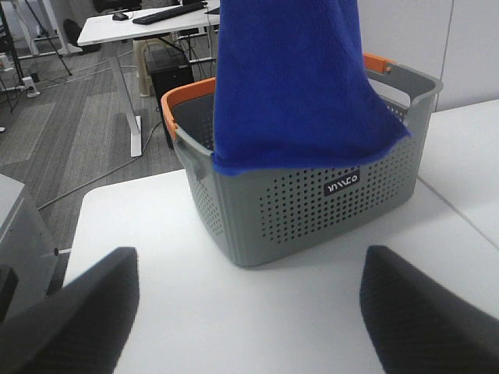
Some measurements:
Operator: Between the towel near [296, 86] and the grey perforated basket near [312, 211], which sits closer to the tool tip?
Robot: The towel.
